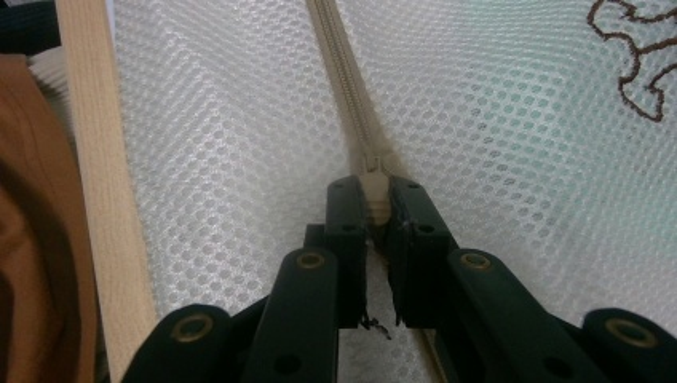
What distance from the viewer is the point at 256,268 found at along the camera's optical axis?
4.04 inches

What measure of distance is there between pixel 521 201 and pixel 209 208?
10.5 centimetres

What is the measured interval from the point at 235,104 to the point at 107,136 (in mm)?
57

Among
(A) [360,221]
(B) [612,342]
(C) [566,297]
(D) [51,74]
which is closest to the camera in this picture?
(B) [612,342]

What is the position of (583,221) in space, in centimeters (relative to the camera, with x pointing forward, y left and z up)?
(11.6, -8.3, -1.0)

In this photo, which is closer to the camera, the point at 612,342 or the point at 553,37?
the point at 612,342

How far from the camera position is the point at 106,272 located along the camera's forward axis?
0.415ft

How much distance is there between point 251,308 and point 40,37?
291 mm

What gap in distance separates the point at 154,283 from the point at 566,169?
143 mm

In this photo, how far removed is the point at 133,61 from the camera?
5.20 inches

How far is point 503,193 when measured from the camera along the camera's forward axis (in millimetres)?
117

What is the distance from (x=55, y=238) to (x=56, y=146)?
0.154 ft

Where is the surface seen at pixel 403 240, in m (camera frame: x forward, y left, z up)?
(0.079, -0.015, -0.011)

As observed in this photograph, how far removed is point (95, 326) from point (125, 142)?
0.092m

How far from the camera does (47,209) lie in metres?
0.171

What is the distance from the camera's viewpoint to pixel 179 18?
13.4 centimetres

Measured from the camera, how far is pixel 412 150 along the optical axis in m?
0.114

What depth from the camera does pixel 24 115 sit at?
0.178m

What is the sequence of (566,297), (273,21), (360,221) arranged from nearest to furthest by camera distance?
(360,221)
(566,297)
(273,21)

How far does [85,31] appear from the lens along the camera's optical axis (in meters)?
0.148

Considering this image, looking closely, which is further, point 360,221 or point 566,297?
point 566,297

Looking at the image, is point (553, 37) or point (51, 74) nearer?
point (553, 37)

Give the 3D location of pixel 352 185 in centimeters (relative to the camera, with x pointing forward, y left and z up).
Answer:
(9.5, -0.4, 0.1)
